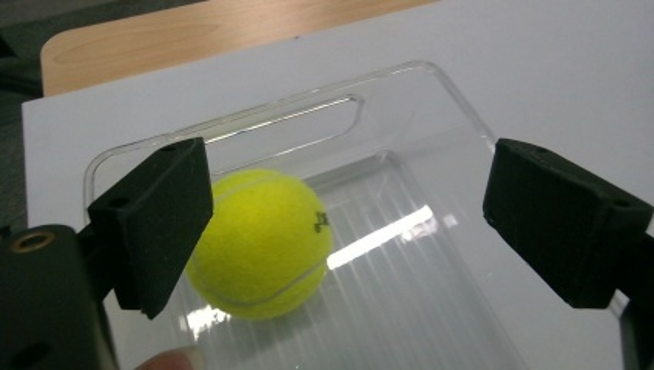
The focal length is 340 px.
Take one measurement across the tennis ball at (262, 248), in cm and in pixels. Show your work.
Real span ≈ 6.1 cm
Edge pixels: (239, 317), (288, 176)
Apparent span = √((288 − 239)² + (317 − 176)²) = 149 px
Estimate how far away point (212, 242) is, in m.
0.127
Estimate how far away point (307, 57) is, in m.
0.260
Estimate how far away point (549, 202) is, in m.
0.077
